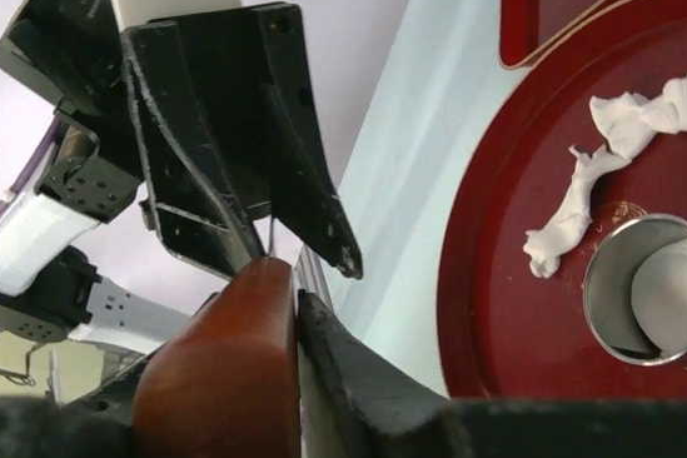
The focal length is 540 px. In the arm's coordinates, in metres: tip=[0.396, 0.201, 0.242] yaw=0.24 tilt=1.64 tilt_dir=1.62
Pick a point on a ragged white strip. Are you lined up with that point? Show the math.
Ragged white strip: pixel (631, 117)
Where the gripper would land if lowered vertically: right of the picture
Offset right in the picture ≈ 0.037 m (measured parallel to the ground, though from here the point appears left of the landing spot)
Offset up in the picture ≈ 0.178 m
Picture right, in the arm's axes = (cos(yaw), sin(yaw)) = (cos(0.24), sin(0.24)) = (0.971, 0.238)
Picture up, in the arm's axes = (-sin(yaw), cos(yaw)) = (-0.238, 0.971)
Move = offset right * picture right + offset up * picture up = 0.037 * (0.971, 0.238) + 0.178 * (-0.238, 0.971) = (-0.006, 0.182) m
Target = tip + move = (0.396, 0.201) + (-0.006, 0.182) = (0.390, 0.383) m
Length of the move = sqrt((-0.006)^2 + 0.182^2) = 0.182 m
Lined up (within 0.02 m)? 0.182 >= 0.02, so no
